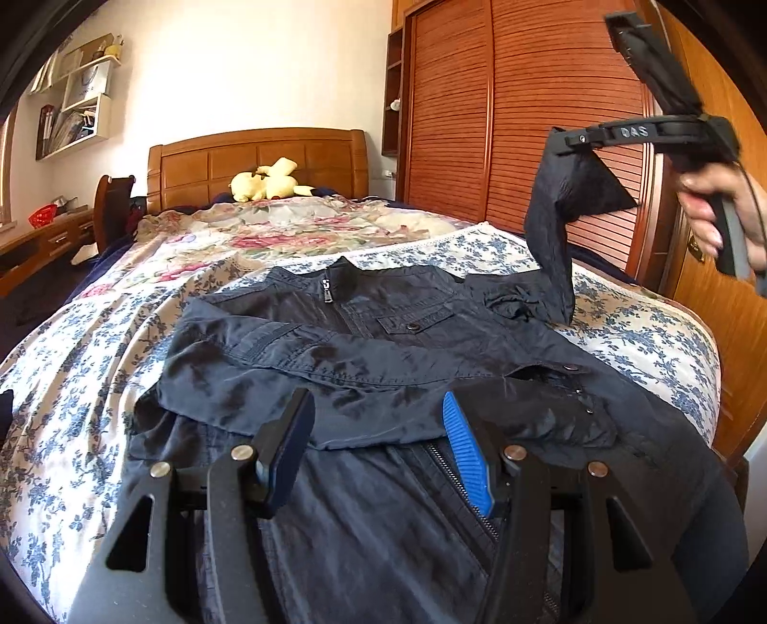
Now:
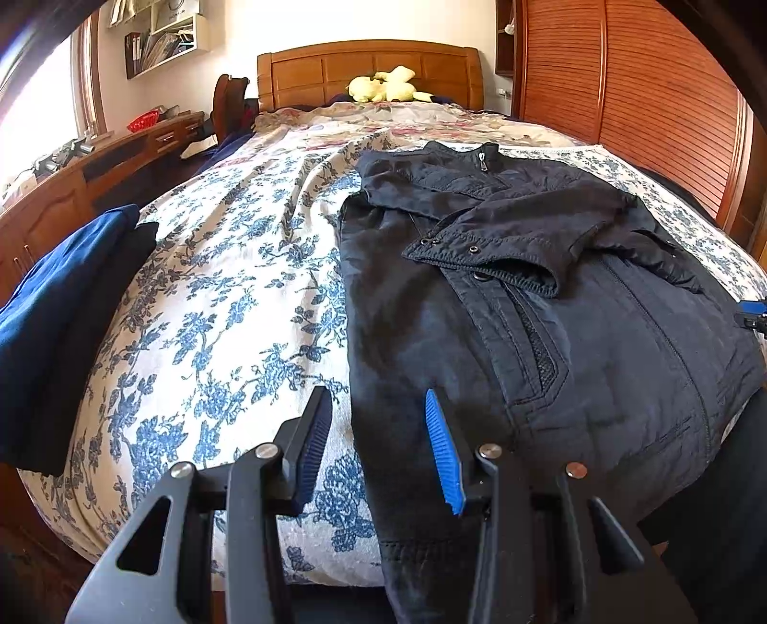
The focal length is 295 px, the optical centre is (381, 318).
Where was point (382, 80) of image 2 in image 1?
[264, 175]
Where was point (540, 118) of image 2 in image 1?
[425, 198]
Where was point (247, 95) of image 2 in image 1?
[135, 194]
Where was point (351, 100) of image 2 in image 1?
[231, 200]
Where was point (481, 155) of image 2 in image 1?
[325, 282]
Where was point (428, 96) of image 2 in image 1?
[308, 190]
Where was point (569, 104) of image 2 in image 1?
[453, 178]
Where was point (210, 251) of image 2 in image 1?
[42, 448]
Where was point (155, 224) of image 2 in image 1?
[11, 392]
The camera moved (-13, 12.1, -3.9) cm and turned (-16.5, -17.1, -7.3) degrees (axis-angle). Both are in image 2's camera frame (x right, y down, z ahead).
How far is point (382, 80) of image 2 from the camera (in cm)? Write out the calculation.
Match in image 1: (264, 175)
Lens distortion: too large to triangulate
Estimated depth ≈ 132.1 cm
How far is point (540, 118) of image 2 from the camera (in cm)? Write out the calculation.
Match in image 1: (425, 198)
Lens distortion: too large to triangulate
Estimated depth ≈ 116.6 cm
